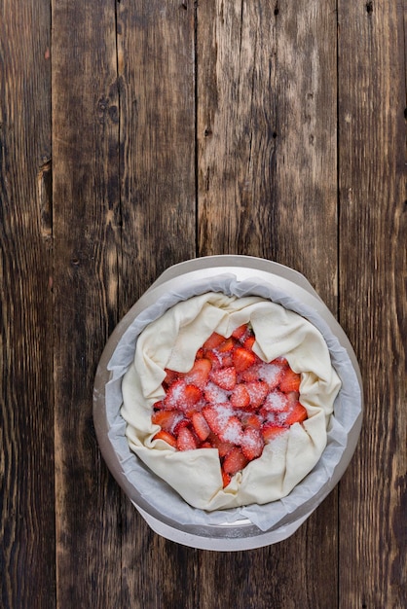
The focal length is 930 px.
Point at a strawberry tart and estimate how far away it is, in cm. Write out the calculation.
Pixel: (230, 399)
Opposite edges: (199, 508), (257, 298)
Size in the image = √((257 - 199)² + (508 - 298)²) = 218 px
Real size ≈ 21.2 cm
Depth = focal length × real size / size in the image = 930 × 21.2 / 218 = 90.4 cm
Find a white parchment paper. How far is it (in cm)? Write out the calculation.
Pixel: (253, 511)
Opposite edges: (111, 359), (339, 462)
Size in the image = √((339 - 111)² + (462 - 359)²) = 250 px
Real size ≈ 24.1 cm
Depth = focal length × real size / size in the image = 930 × 24.1 / 250 = 89.7 cm
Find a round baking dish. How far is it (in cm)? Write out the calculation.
Pixel: (114, 425)
Opposite edges: (213, 548), (237, 256)
Size in the image = √((237 - 213)² + (548 - 256)²) = 293 px
Real size ≈ 28.5 cm
Depth = focal length × real size / size in the image = 930 × 28.5 / 293 = 90.5 cm
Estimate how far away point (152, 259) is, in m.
1.010
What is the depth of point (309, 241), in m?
1.018
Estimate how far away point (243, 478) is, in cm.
90.1
